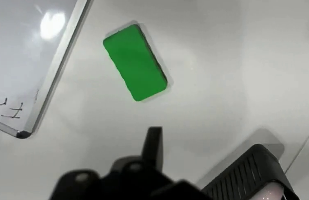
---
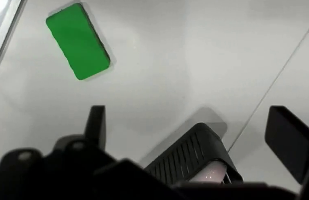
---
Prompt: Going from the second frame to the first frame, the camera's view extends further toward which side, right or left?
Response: Left.

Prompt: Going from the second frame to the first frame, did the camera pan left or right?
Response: Left.

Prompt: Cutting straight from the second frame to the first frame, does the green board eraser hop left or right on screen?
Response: Right.

